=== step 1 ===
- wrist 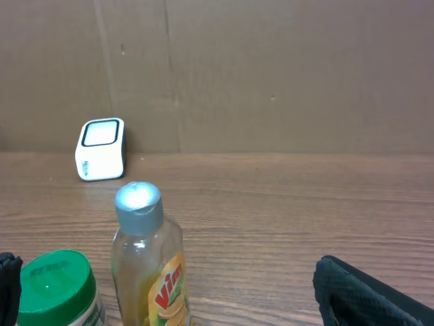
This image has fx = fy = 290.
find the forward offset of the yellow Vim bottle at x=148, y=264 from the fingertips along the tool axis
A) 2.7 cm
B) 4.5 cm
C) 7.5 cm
C
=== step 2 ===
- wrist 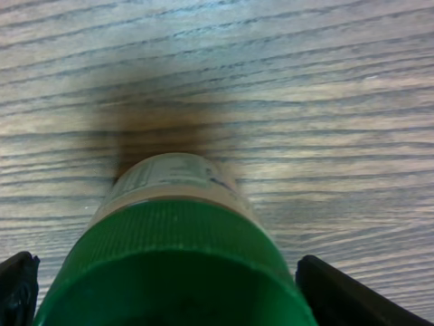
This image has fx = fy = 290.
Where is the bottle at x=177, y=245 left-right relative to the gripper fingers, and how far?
Right by 0.1 cm.
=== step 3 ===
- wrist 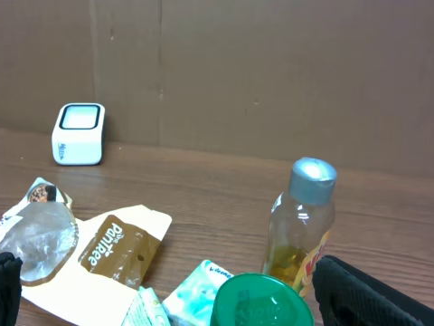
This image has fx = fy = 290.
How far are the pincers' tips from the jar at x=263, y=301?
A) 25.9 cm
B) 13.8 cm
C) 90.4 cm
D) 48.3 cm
B
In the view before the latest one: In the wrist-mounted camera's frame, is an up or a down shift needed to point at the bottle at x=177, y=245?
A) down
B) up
B
